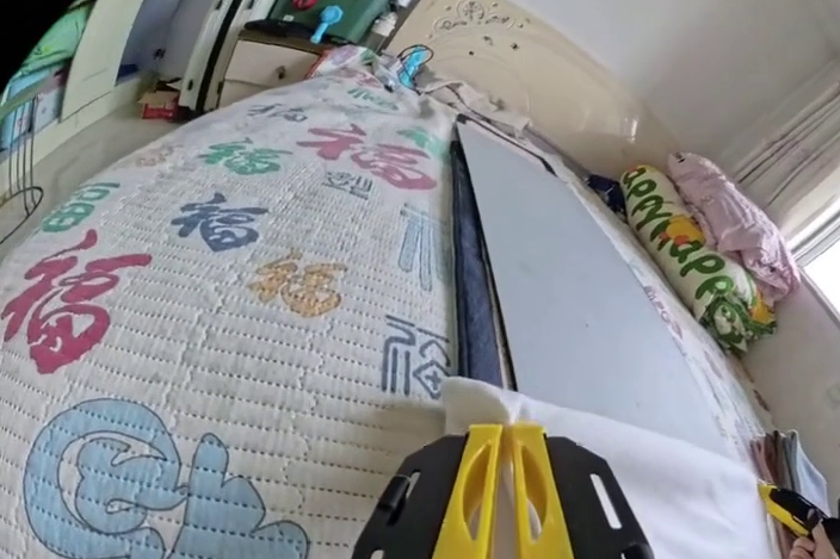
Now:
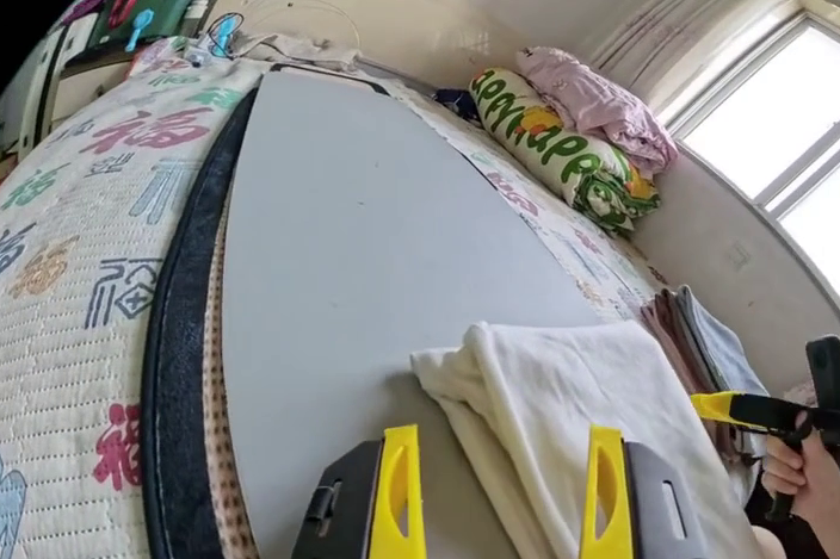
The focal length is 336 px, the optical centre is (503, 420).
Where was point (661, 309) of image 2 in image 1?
[769, 448]
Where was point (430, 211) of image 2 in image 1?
[628, 341]
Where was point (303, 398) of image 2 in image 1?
hidden
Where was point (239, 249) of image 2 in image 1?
[522, 359]
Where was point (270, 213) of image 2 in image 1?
[532, 323]
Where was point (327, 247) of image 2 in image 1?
[579, 374]
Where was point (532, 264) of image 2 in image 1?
[693, 404]
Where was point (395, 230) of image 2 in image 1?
[614, 362]
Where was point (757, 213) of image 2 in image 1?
out of view
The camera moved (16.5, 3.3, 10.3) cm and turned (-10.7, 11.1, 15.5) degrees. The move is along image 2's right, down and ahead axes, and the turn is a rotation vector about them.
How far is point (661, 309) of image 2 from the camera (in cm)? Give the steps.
In image 1: (769, 448)
Lens distortion: too large to triangulate
Depth ≈ 85.8 cm
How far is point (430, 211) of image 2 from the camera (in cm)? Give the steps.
In image 1: (628, 341)
Lens distortion: too large to triangulate
Depth ≈ 44.4 cm
